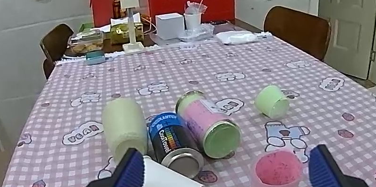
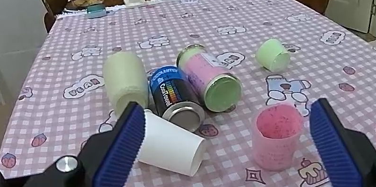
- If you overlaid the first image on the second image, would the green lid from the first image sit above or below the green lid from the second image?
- below
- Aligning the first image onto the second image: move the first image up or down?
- up
